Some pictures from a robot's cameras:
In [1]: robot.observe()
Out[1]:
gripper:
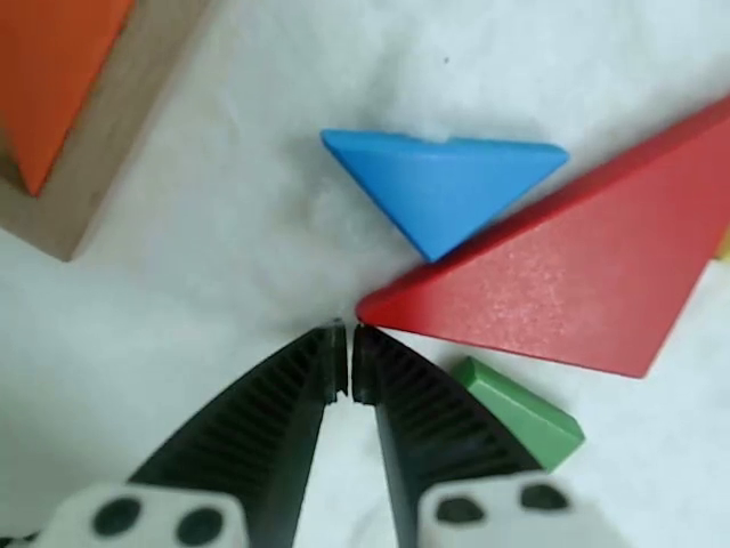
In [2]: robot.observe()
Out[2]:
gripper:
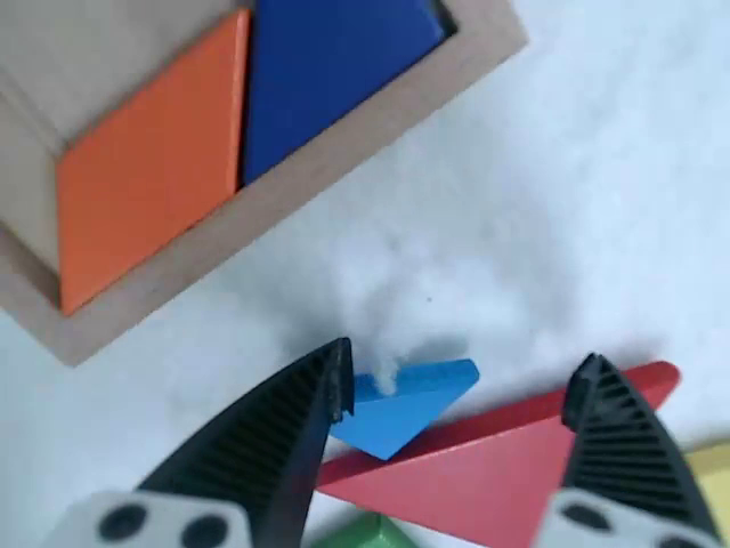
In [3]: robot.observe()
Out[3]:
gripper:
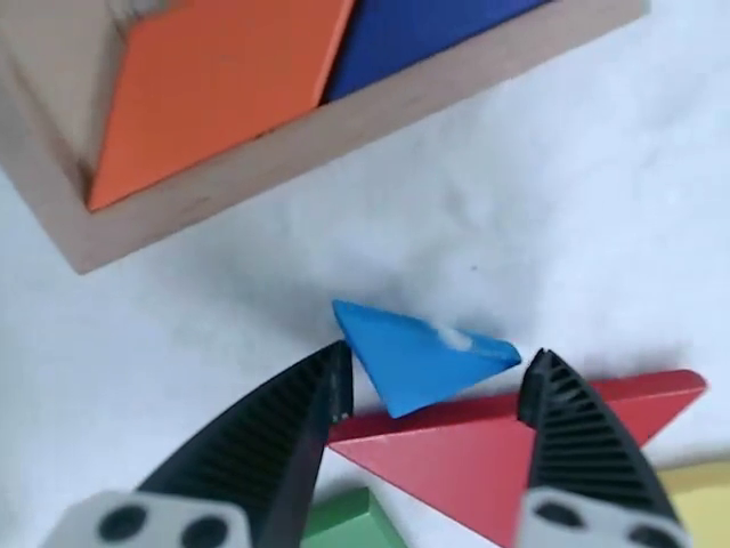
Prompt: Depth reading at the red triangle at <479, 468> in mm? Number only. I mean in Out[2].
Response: 133

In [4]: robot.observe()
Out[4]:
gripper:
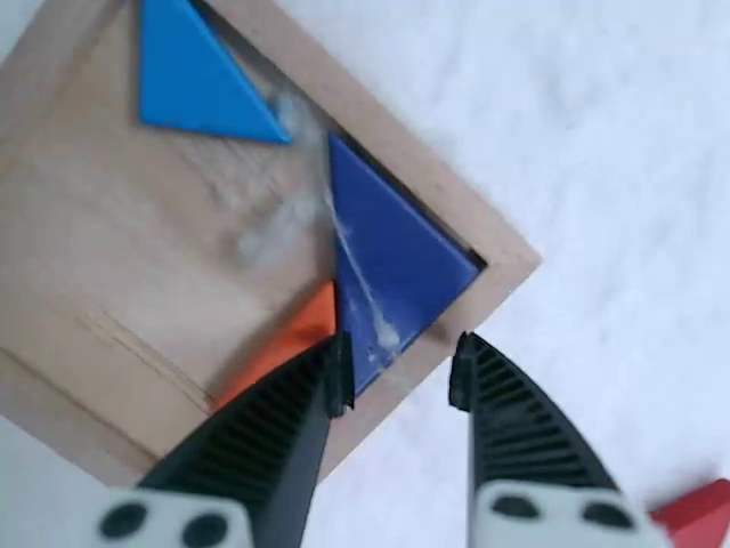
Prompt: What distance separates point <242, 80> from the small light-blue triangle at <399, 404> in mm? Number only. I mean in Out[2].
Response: 78

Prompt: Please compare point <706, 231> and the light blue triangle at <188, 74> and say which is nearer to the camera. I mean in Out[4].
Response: light blue triangle at <188, 74>

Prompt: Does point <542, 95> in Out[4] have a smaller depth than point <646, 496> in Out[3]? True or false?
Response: false

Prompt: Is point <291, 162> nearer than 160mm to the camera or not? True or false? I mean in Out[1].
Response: true

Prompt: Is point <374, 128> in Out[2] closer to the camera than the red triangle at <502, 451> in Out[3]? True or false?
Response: true

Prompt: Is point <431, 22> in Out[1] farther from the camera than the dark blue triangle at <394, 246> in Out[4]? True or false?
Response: false

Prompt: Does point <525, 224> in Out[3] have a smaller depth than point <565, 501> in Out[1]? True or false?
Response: false

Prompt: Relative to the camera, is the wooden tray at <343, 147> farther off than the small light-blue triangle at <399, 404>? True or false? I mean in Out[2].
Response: false

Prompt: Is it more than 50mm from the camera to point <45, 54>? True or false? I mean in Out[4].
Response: true

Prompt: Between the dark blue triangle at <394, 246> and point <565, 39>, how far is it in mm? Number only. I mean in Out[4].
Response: 61

